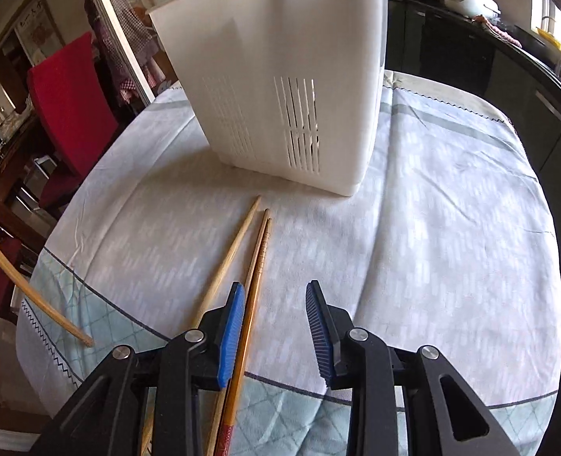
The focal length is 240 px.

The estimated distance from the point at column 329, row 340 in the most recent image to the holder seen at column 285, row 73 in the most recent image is 127 millimeters.
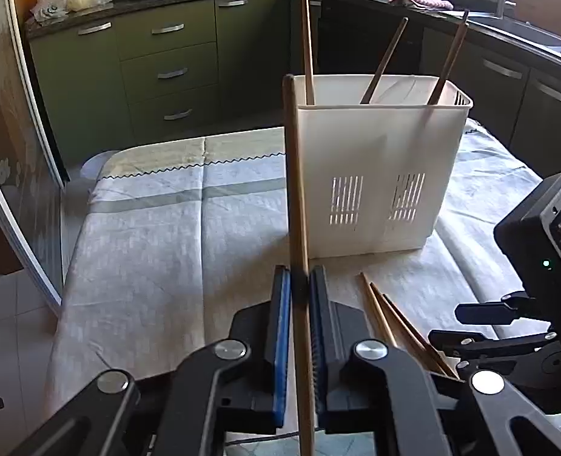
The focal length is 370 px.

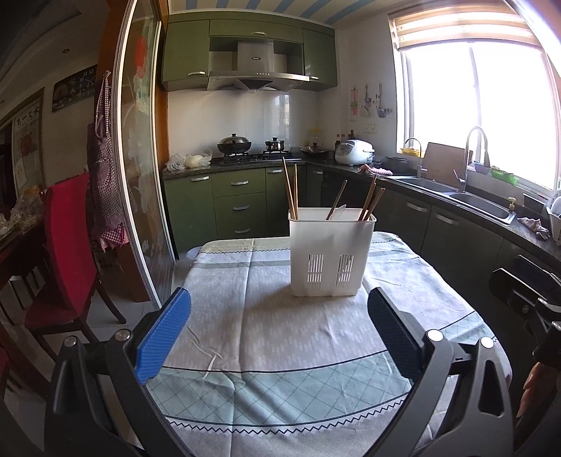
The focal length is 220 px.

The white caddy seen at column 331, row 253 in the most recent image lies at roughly 357 millimeters from the camera.
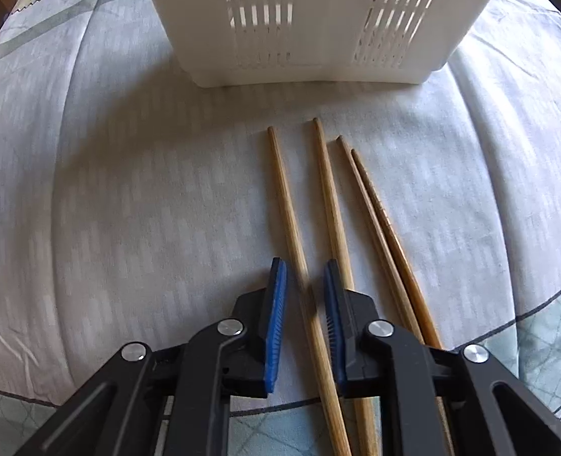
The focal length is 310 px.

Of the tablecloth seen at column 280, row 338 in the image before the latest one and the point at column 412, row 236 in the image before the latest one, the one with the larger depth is the point at column 412, row 236 in the image before the latest one.
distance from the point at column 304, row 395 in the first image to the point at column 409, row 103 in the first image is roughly 321 millimeters
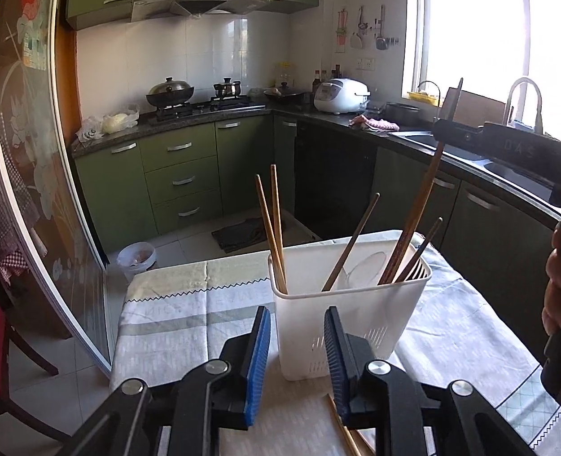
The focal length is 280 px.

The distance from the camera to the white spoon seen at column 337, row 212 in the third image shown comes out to 387 millimeters.
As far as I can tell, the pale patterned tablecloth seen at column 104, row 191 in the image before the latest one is 141 millimeters from the camera.
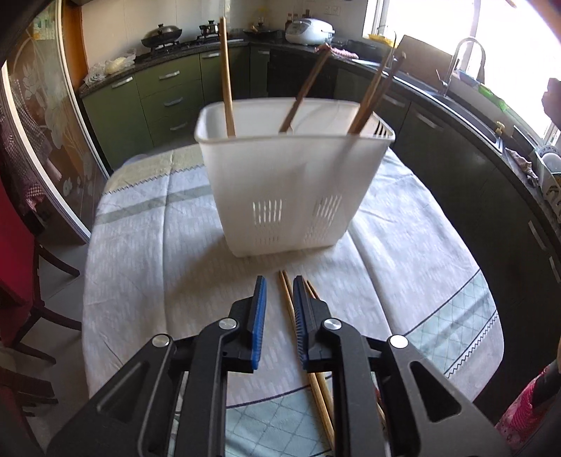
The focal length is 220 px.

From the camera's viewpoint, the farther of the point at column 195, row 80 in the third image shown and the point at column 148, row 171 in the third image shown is the point at column 195, row 80 in the third image shown.
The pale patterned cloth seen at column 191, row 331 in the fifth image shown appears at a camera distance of 363 millimeters.
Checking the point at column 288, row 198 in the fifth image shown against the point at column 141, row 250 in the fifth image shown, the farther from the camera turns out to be the point at column 288, row 198 in the fifth image shown.
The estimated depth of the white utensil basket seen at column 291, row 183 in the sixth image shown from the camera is 160 millimeters.
